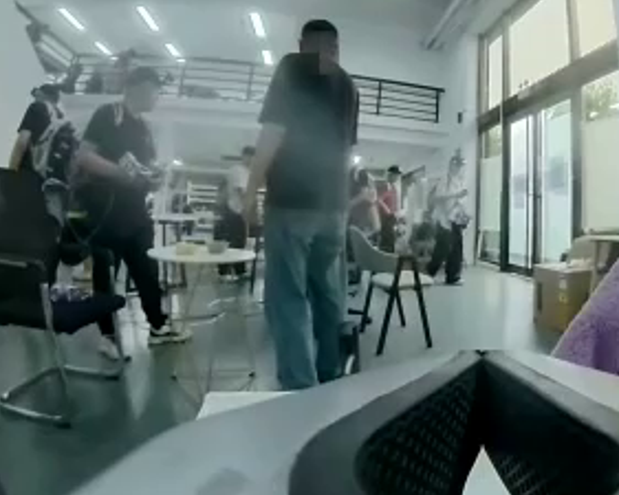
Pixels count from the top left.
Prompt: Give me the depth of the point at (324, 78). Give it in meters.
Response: 1.27

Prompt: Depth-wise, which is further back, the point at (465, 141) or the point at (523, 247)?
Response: point at (465, 141)

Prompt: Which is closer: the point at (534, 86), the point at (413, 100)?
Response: point at (534, 86)

